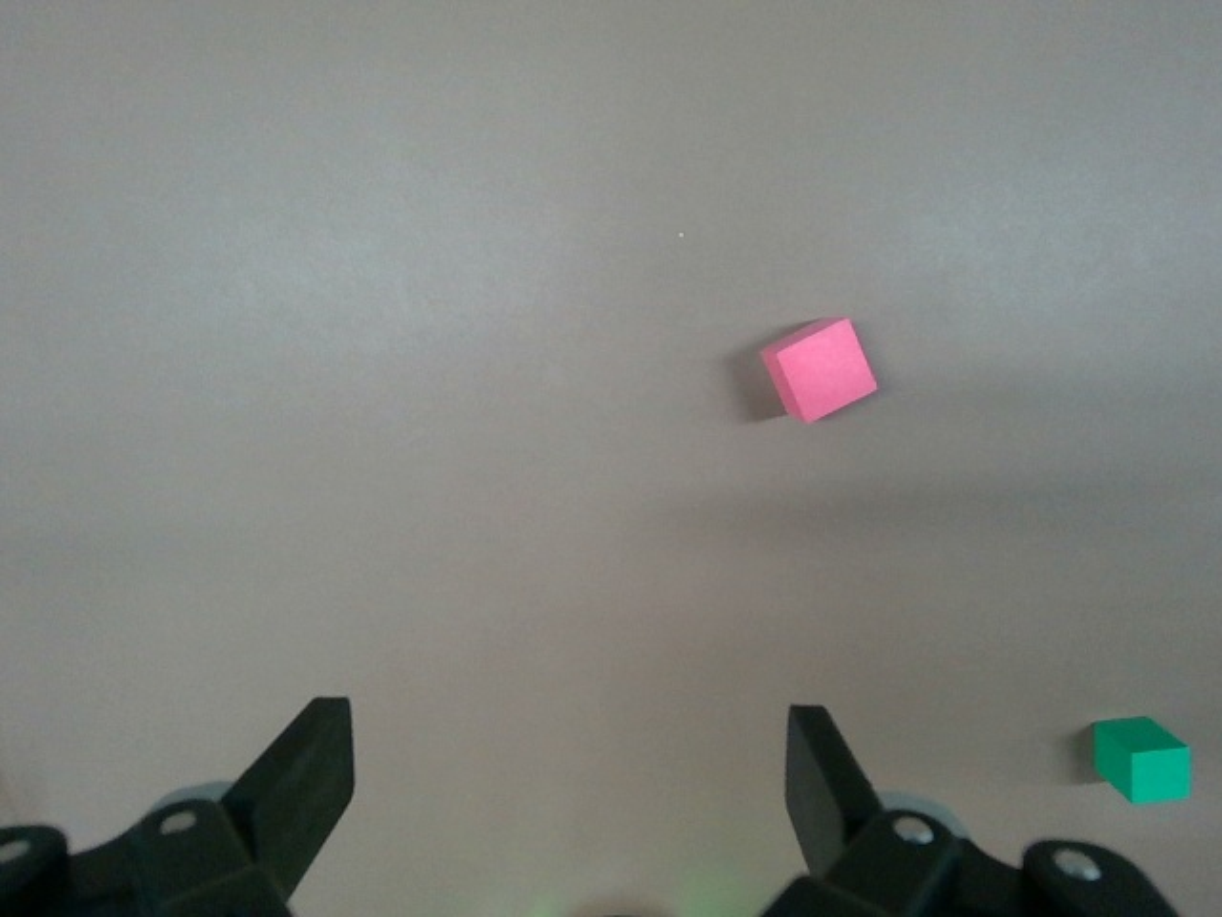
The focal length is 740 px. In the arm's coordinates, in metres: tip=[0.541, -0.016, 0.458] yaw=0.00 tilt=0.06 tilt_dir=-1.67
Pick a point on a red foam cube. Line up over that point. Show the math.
Red foam cube: pixel (816, 363)
Going straight down, the gripper lands at: (608, 457)
Error right in the picture ≈ 0.157 m
Error up in the picture ≈ 0.075 m
Picture right, in the arm's axes = (cos(yaw), sin(yaw)) = (cos(0.00), sin(0.00)) = (1.000, 0.000)
Picture up, in the arm's axes = (-sin(yaw), cos(yaw)) = (0.000, 1.000)
Move = error right × picture right + error up × picture up = 0.157 × (1.000, 0.000) + 0.075 × (0.000, 1.000) = (0.157, 0.075) m
New position = tip + move = (0.541, -0.016) + (0.157, 0.075) = (0.698, 0.059) m
Distance to move = √(0.157² + 0.075²) = 0.174 m
Lined up already (within 0.02 m)? 0.174 ≥ 0.02, so no
